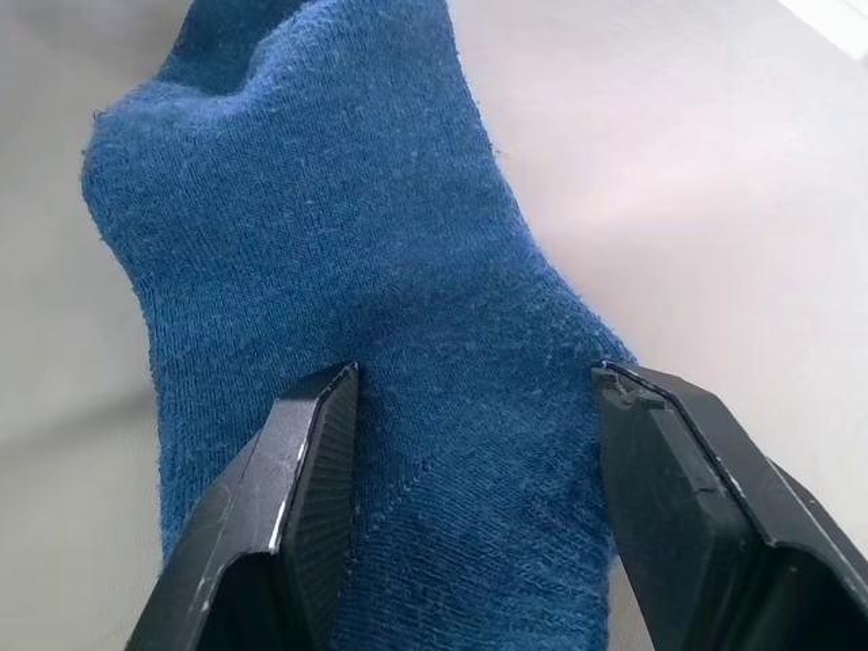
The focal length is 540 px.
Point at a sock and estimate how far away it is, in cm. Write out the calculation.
Position in the image: (303, 204)
Endpoints: (147, 324), (602, 324)
Span in the image = 602 − 147 = 455 px
Real span ≈ 8.5 cm
Depth = focal length × real span / span in the image = 540 × 8.5 / 455 = 10.1 cm
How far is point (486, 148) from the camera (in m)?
0.119
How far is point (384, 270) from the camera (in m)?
0.105
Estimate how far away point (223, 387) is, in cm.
9.5
